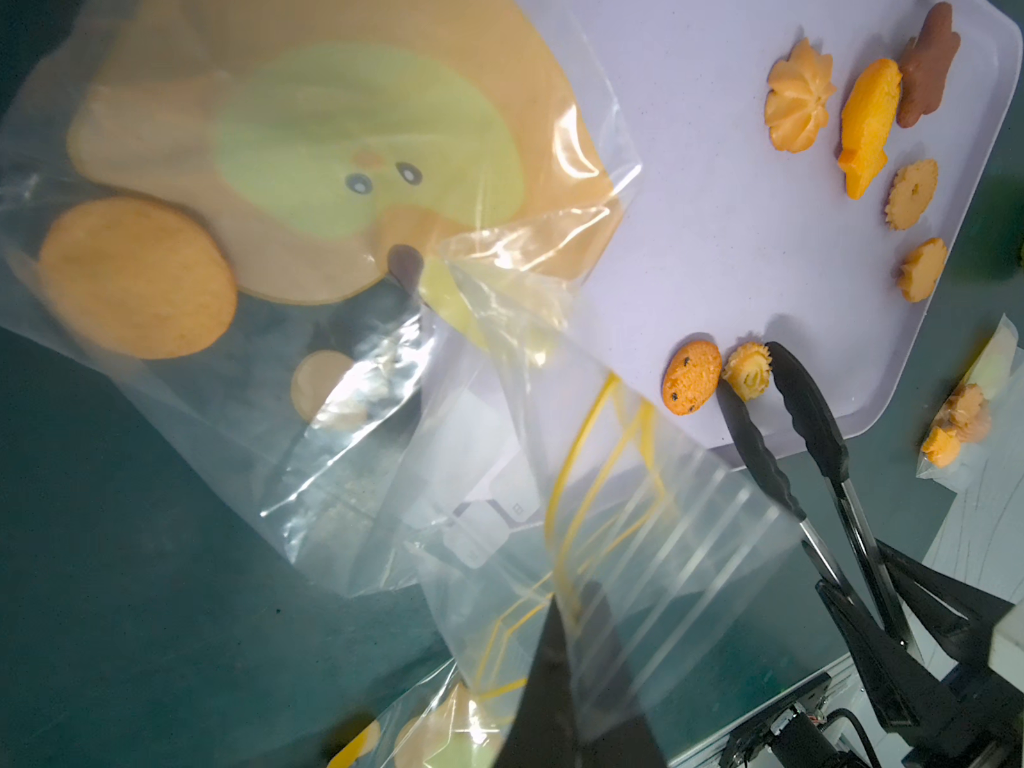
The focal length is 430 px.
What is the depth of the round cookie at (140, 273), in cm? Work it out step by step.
Physical size ≈ 4.5 cm
Edge pixels: (109, 350), (168, 206)
Size in the image = √((168 − 109)² + (350 − 206)²) = 156 px
Depth = focal length × physical size ÷ size in the image = 430 × 4.5 ÷ 156 = 12.4 cm
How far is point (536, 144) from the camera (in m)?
0.158
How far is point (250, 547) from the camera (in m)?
0.170
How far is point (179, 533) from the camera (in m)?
0.156
